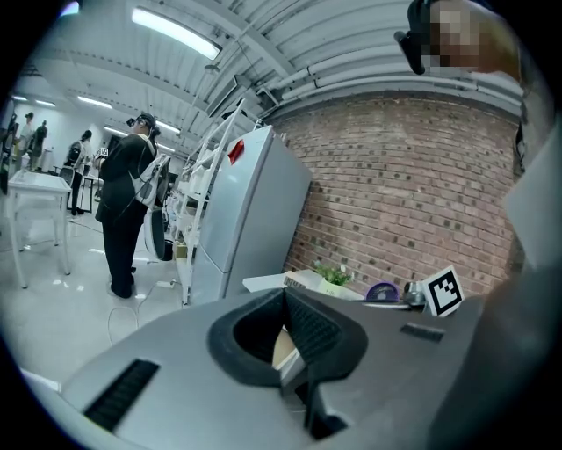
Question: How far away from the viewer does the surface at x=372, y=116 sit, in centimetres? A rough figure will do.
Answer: Looks like 82cm.

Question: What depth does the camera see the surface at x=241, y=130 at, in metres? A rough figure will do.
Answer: It's roughly 1.22m from the lens.

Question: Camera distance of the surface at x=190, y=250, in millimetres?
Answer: Roughly 969mm.

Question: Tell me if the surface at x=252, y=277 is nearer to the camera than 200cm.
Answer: Yes

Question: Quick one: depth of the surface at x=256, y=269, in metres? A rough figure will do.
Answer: Depth: 0.85m.

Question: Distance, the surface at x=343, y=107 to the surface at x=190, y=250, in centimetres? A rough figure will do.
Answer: Roughly 196cm in a straight line.

